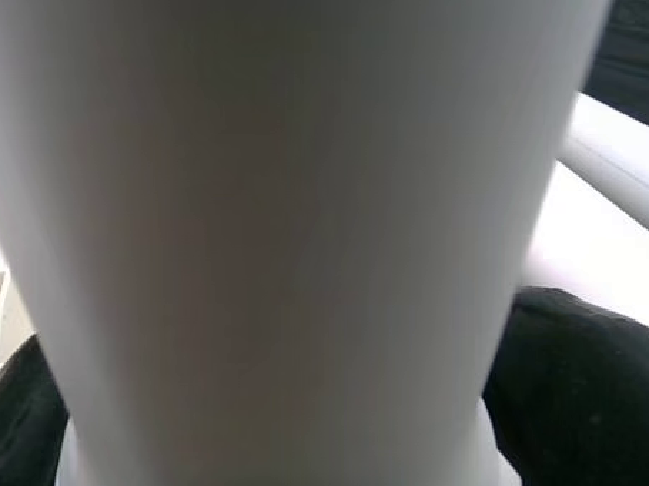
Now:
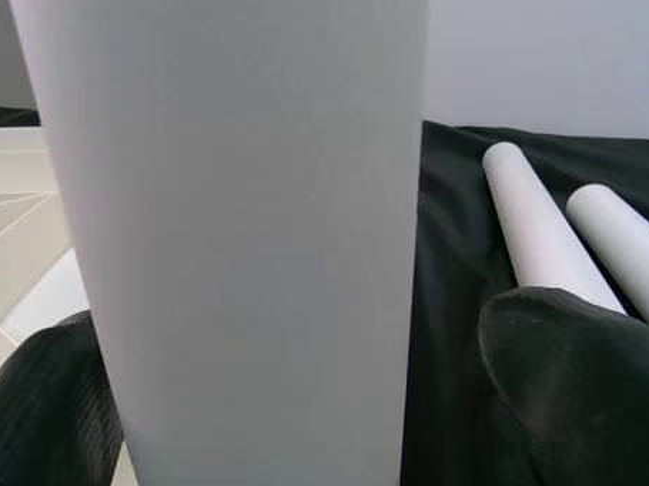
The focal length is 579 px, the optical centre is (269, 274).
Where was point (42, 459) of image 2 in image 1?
on the gripper
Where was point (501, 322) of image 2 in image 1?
on the gripper
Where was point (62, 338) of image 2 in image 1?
on the gripper
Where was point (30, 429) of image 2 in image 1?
on the gripper
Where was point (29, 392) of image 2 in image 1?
on the gripper
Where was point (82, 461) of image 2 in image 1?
on the gripper
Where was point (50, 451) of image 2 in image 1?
on the gripper
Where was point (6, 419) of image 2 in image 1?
on the gripper
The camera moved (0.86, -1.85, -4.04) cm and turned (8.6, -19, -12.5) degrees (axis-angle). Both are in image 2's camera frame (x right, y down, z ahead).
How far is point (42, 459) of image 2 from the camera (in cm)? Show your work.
Same point in image 1: it moves with the camera, so can't triangulate
Depth by eye ≈ 6.4 cm
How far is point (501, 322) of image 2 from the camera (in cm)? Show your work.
Same point in image 1: it moves with the camera, so can't triangulate
Depth by eye ≈ 9.5 cm
